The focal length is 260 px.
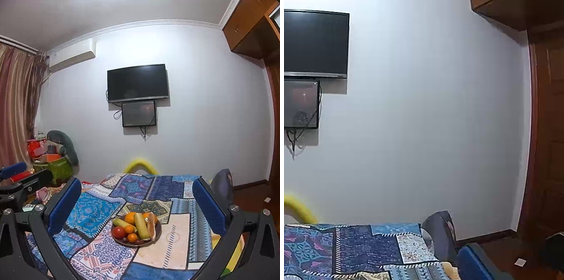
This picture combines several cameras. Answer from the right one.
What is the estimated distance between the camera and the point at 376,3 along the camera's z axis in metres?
1.578

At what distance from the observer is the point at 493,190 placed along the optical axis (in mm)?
2199

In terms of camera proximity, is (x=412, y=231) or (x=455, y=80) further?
(x=455, y=80)

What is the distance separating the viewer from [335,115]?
58.35 inches

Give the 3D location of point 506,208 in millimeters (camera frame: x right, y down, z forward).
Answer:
(833, 618, 2334)

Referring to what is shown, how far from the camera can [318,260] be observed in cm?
63.5

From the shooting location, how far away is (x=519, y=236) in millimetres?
2288

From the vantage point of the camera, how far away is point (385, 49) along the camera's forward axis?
1.623 meters

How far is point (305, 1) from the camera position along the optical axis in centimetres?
134.2

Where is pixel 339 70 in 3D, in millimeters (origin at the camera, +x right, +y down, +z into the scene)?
(-480, -425, 1420)

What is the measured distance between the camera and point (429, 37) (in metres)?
1.790

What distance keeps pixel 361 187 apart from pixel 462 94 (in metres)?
1.031

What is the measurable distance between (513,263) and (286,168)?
1.871 metres

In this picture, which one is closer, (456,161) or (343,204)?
(343,204)

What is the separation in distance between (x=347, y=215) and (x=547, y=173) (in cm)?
173.0

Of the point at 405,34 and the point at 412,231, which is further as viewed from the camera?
the point at 405,34

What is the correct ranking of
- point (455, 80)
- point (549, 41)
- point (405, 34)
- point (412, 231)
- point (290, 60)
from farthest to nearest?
point (549, 41) > point (455, 80) > point (405, 34) > point (290, 60) > point (412, 231)

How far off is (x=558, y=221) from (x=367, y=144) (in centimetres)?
171.4

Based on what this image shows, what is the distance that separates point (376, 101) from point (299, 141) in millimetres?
544

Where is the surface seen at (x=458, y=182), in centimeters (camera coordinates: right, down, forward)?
(27.7, 32.5, 198.3)

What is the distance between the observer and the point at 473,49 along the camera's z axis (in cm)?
200.0

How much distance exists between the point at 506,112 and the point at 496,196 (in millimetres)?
743

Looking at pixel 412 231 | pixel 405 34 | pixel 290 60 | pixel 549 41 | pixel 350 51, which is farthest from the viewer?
pixel 549 41
